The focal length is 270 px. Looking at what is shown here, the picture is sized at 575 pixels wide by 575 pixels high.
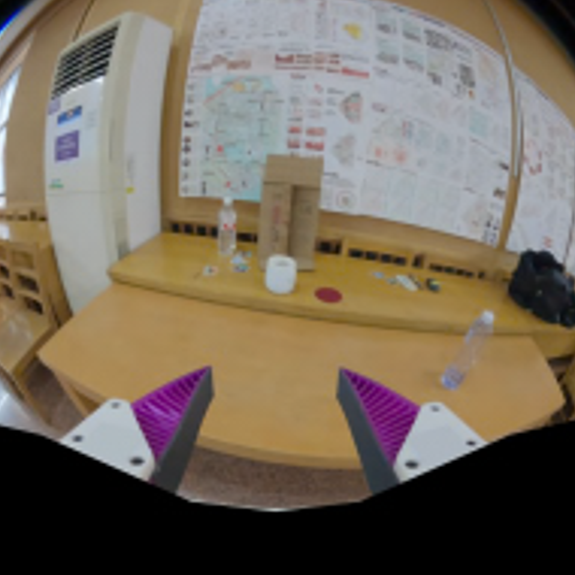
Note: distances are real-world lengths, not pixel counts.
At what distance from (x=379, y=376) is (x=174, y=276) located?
711 mm

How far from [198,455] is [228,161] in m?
1.34

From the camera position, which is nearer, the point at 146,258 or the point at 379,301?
the point at 379,301

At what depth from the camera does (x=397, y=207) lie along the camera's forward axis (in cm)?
107.8

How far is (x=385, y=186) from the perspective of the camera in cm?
104.1

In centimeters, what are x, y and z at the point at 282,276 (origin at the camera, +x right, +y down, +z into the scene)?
(-1.3, -3.1, 78.9)

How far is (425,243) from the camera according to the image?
115.3cm

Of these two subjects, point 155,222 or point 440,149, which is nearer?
point 440,149

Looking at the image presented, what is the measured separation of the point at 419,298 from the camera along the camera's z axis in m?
0.91

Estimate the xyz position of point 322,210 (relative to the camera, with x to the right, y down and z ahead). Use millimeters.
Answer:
(157, -341, 1138)

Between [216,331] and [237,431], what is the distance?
12.62 inches

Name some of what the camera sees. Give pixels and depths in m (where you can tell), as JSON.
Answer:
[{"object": "white air conditioner", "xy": [101, 140], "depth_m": 0.665}, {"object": "black bag", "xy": [546, 289]}, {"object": "clear plastic bottle", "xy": [231, 234]}, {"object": "wooden table", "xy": [240, 358], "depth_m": 0.639}, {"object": "brown cardboard box", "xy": [292, 201], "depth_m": 0.980}, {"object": "white cup", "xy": [282, 273], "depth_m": 0.785}]

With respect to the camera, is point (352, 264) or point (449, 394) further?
point (352, 264)

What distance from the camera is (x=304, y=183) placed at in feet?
2.99

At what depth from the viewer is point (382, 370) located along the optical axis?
0.65 metres

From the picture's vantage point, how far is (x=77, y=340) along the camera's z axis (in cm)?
55.9

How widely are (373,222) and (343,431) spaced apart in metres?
0.93

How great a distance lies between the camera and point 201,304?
81.6 centimetres
